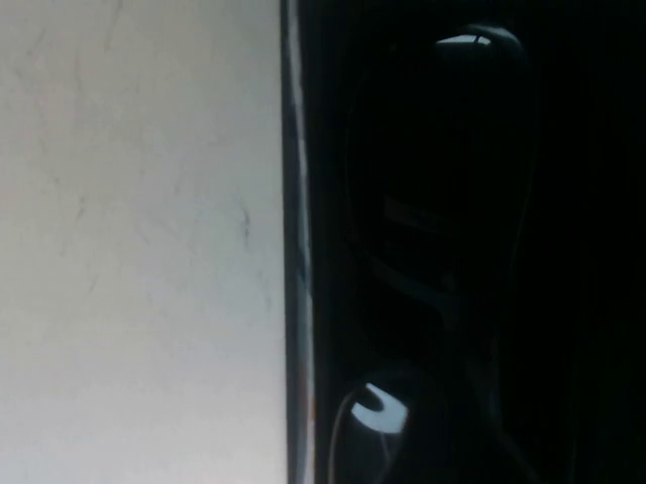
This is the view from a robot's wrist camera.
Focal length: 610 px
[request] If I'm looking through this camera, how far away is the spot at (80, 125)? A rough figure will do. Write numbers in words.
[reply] Fifteen centimetres
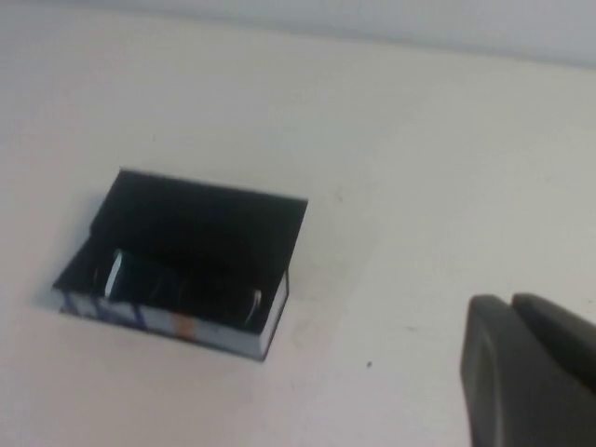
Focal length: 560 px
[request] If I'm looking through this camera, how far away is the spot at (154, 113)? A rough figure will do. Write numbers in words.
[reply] Sixty-three centimetres
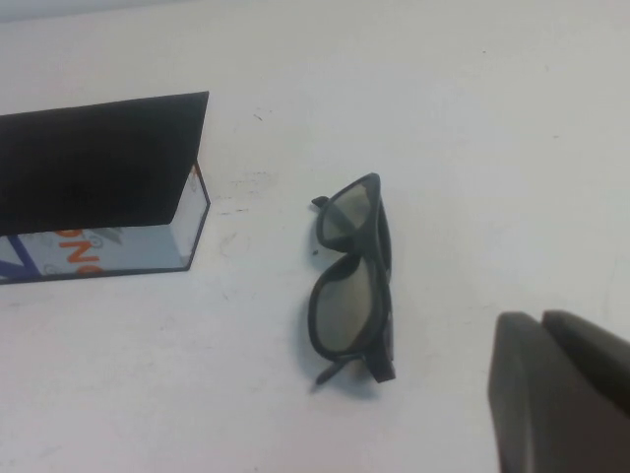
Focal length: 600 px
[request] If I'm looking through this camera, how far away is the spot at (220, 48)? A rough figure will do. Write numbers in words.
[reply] Sixty-three centimetres
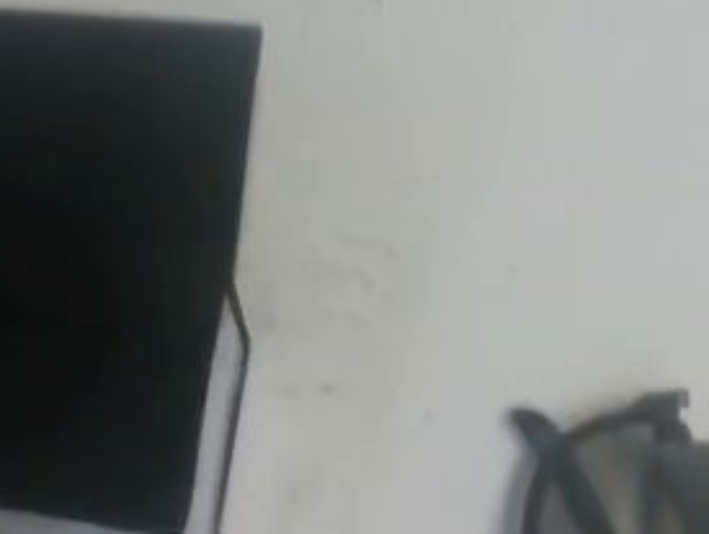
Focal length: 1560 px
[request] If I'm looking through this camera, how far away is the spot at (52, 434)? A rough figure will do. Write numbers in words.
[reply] Thirty-eight centimetres
